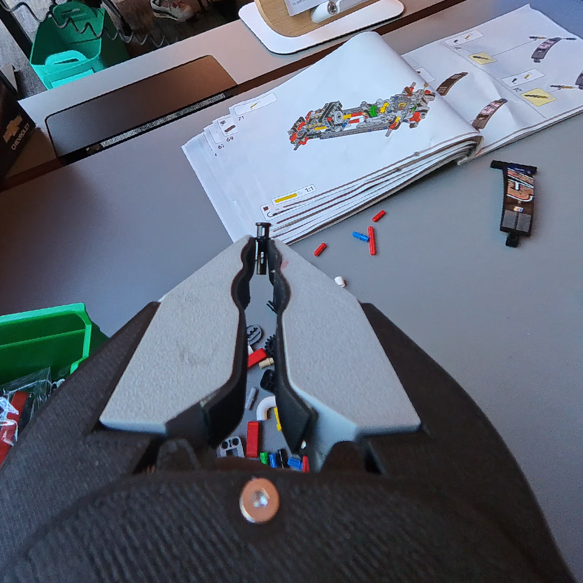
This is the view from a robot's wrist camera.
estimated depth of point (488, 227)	12.9 inches
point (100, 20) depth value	52.9 inches
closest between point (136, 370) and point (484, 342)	point (136, 370)
